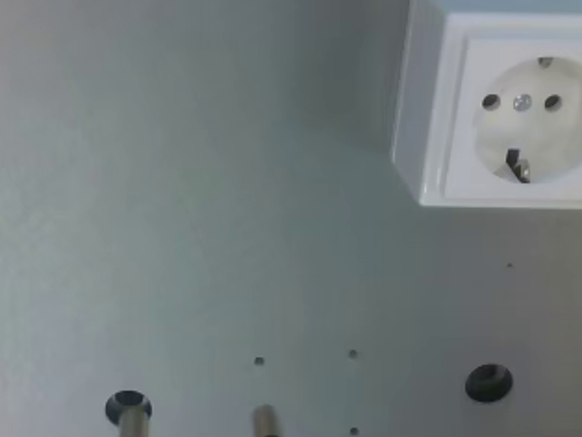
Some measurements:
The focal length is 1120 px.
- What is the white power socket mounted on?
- A grey board with holes
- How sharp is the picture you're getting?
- It is slightly soft and grainy, with dim, uneven light.
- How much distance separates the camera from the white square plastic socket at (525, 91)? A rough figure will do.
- 36 cm
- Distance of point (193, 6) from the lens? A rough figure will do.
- 37 cm
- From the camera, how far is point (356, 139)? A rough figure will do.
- 40 cm
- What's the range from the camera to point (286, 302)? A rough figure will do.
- 42 cm
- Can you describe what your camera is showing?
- A white power socket is fixed to a plain grey board with several small and large round holes, and two metallic rod-like tips poke in at the bottom edge.
